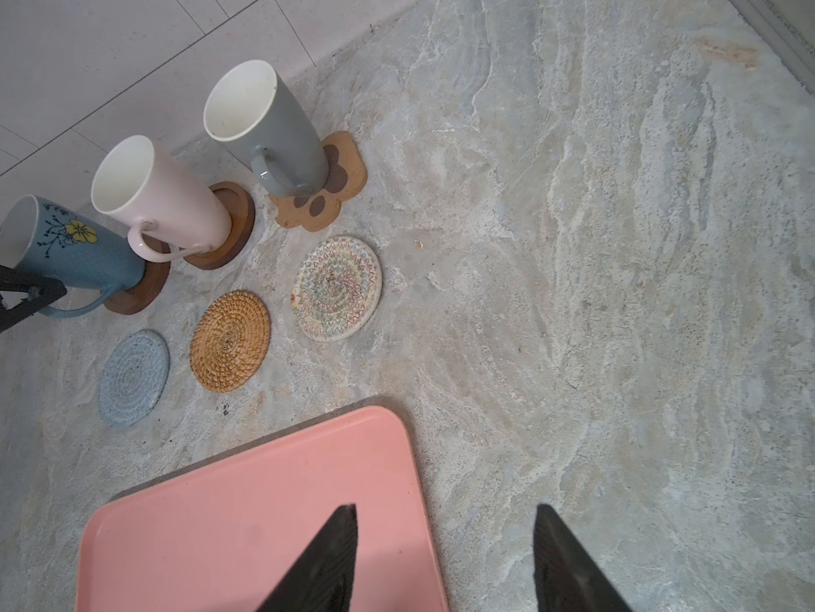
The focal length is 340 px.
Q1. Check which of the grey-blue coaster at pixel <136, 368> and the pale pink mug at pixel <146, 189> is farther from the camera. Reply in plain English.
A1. When the grey-blue coaster at pixel <136, 368> and the pale pink mug at pixel <146, 189> are compared by camera distance, the farther is the grey-blue coaster.

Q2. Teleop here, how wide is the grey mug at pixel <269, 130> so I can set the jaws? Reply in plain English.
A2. The width of the grey mug at pixel <269, 130> is 7.5 centimeters.

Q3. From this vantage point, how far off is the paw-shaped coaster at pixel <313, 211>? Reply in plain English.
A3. The estimated depth of the paw-shaped coaster at pixel <313, 211> from the camera is 38.9 centimeters.

